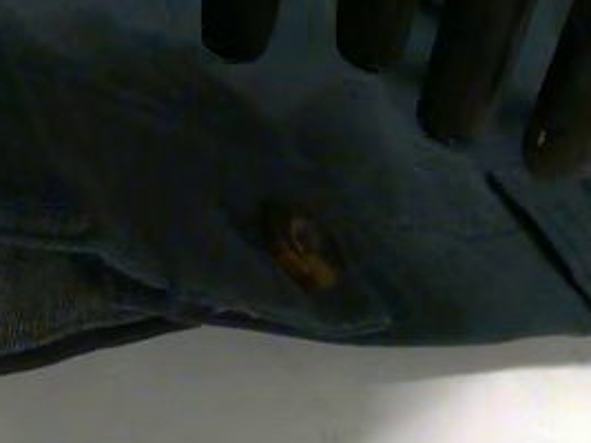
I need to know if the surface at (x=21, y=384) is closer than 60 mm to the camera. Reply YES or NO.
NO.
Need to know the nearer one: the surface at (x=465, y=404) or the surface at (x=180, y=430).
The surface at (x=180, y=430).
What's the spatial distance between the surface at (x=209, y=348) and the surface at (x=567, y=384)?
~98 mm.
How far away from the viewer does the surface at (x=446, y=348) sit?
~198 mm.
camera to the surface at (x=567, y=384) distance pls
~212 mm.
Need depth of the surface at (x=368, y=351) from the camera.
~182 mm.
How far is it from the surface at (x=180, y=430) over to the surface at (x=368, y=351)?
~54 mm.
